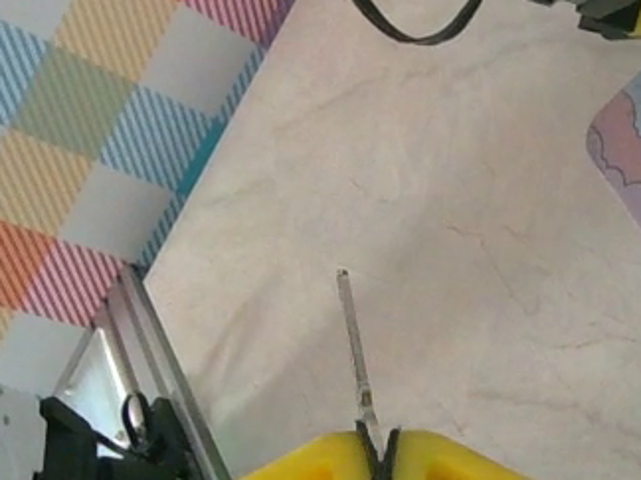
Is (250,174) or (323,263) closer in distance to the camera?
(323,263)

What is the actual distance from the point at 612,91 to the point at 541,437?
17.3 centimetres

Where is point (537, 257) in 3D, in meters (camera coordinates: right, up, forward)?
(0.109, -0.009, 0.386)

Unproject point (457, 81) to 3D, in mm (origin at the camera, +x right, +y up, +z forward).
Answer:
(87, 100, 479)

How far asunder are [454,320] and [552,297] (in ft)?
0.21

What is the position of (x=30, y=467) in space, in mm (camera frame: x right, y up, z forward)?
(-166, -130, 466)

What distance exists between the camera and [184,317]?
67.4 cm

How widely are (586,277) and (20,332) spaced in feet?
2.06

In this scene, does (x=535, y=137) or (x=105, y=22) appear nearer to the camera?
(x=535, y=137)

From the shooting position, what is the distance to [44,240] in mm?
779

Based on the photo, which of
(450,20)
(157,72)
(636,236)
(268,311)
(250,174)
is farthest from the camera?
(157,72)

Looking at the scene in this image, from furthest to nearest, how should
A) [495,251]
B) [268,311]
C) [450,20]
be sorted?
[268,311] → [450,20] → [495,251]

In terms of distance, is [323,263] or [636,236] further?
[323,263]

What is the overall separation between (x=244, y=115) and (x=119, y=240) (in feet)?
0.67

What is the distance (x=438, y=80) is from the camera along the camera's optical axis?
1.631 ft

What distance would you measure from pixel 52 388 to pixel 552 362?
25.20 inches

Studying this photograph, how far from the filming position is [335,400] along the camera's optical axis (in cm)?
47.8

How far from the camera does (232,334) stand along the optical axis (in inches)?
23.59

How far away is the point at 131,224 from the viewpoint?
2.655ft

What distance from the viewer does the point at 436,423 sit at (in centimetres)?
40.6

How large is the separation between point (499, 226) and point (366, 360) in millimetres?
116

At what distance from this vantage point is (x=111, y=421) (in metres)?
0.71

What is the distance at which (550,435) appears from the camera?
0.35 m
